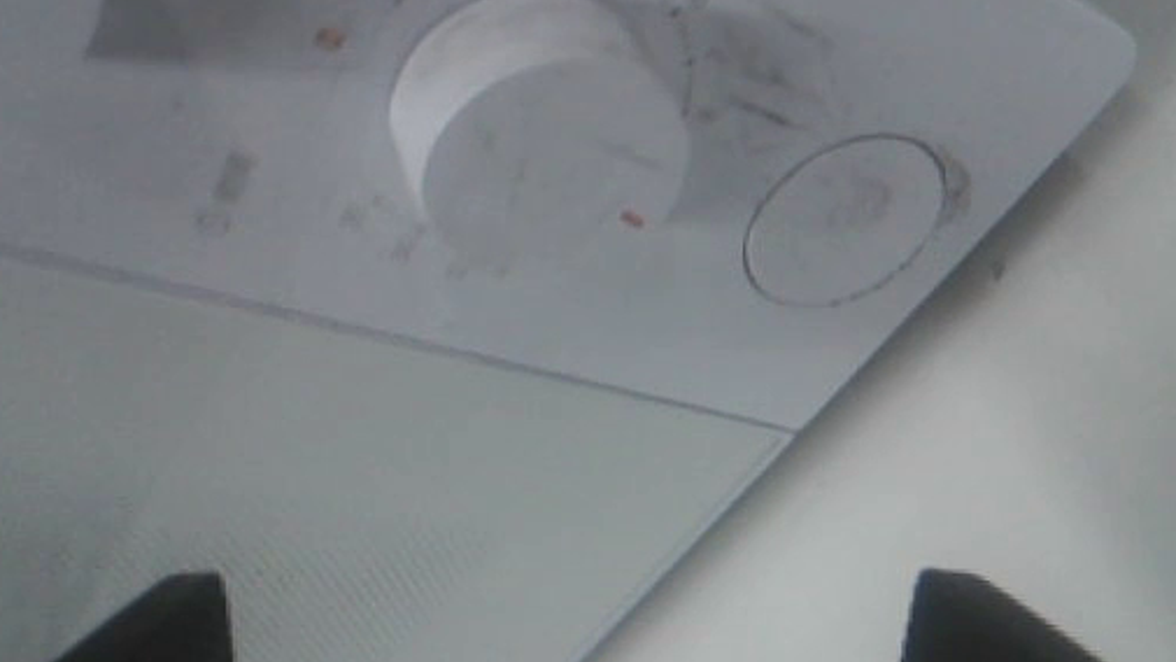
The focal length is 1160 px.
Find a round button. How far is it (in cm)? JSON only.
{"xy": [853, 213], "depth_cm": 19.1}
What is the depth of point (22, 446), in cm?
18.2
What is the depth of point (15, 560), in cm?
20.0
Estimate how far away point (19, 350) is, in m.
0.168
